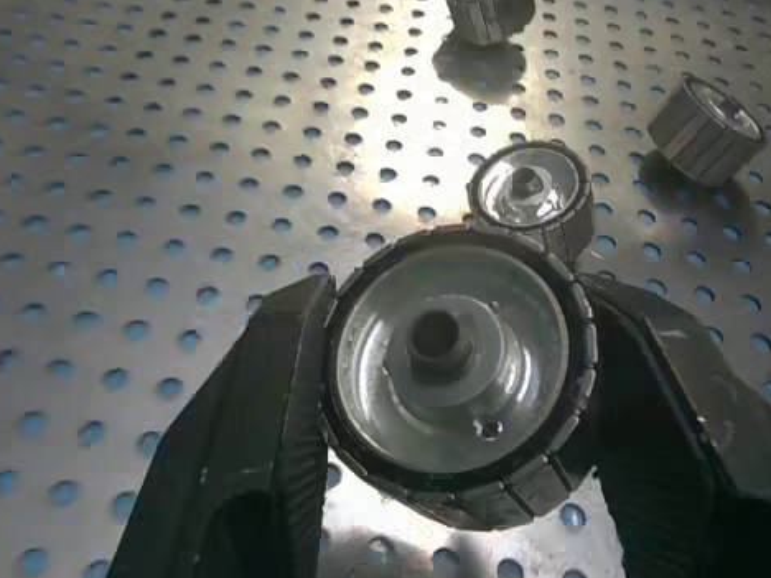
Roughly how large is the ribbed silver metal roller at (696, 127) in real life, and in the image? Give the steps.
Actual size: about 3.4 cm
Edges: (664, 105), (748, 162)
Apparent size = sqrt((748 - 664)^2 + (162 - 105)^2) = 102 px
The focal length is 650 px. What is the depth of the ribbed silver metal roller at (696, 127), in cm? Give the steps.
Depth = focal length * actual size / apparent size = 650 * 3.4 / 102 = 21.7 cm
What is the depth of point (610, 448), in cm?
8.4
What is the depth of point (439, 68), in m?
0.266
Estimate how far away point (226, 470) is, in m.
0.065
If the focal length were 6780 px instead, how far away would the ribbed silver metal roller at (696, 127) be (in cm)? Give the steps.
Depth = focal length * actual size / apparent size = 6780 * 3.4 / 102 = 226.0 cm
